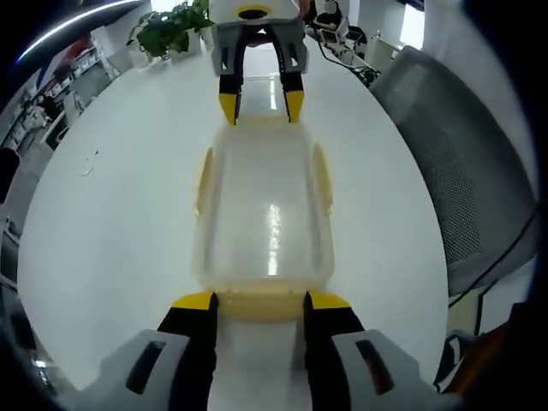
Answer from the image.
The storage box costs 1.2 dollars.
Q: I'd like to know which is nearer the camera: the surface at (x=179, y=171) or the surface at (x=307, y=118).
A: the surface at (x=179, y=171)
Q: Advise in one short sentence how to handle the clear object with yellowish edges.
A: Grip it gently at both ends and keep it level.
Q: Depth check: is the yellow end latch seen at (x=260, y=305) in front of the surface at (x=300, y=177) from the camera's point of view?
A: yes
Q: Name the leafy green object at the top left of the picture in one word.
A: Plant
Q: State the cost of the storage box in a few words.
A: 1.2 dollars
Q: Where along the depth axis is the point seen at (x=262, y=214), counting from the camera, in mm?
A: roughly 154 millimetres
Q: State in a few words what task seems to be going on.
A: Gripping a clear plastic container
